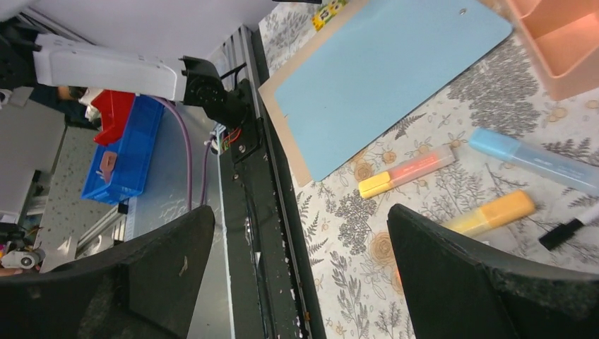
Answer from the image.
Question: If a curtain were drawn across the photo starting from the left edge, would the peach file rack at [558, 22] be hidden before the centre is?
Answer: no

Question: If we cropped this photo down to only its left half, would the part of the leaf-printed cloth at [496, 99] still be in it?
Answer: no

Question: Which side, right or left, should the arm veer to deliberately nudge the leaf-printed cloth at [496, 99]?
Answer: right

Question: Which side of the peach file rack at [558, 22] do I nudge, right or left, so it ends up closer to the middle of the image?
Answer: right

